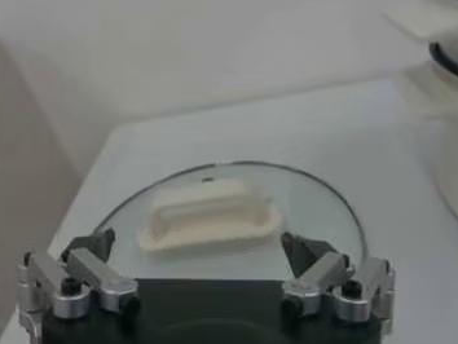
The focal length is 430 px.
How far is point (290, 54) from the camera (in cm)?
65.1
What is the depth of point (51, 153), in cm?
80.2
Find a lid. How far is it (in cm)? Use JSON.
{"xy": [315, 210], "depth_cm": 42.9}
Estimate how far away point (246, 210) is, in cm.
37.9
